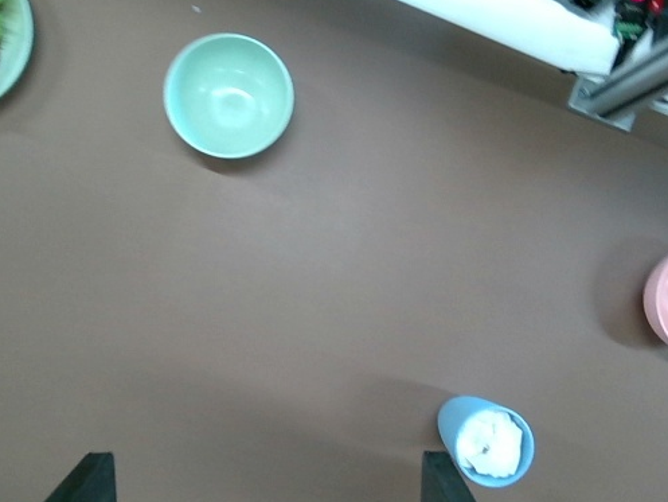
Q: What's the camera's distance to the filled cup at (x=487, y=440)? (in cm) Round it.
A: I'd estimate 55 cm.
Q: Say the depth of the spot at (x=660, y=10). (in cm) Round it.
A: 57 cm, roughly.
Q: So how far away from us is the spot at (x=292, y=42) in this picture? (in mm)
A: Roughly 621 mm.
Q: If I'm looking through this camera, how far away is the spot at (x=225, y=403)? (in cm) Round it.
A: Maybe 59 cm.
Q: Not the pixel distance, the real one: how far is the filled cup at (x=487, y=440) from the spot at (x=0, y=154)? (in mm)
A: roughly 629 mm
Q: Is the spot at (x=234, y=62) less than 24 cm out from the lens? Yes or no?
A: No.
